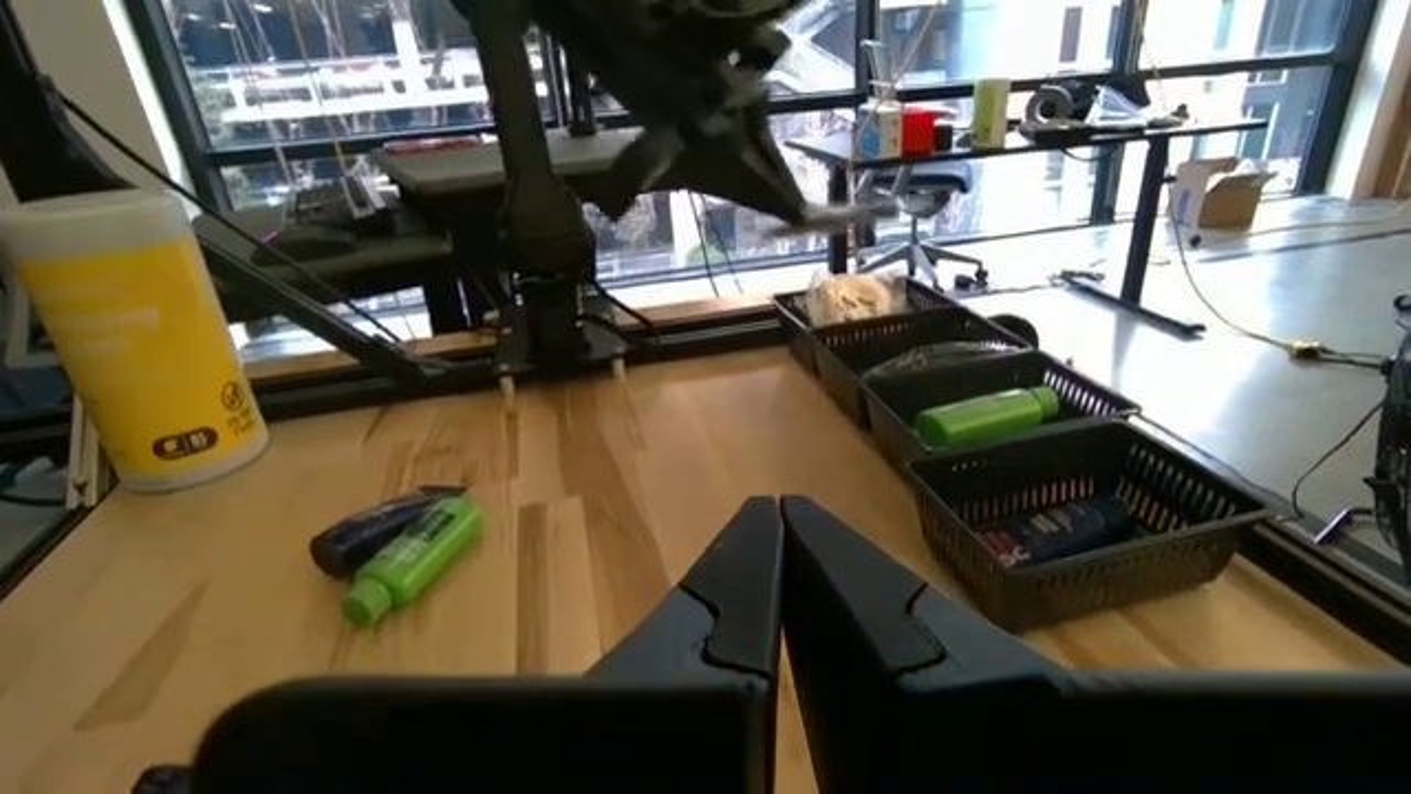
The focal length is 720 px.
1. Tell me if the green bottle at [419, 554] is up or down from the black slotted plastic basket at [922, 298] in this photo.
down
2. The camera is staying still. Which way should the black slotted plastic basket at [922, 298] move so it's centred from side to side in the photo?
left
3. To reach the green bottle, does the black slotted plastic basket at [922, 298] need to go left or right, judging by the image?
left
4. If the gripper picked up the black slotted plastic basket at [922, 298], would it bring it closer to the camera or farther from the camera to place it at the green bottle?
closer
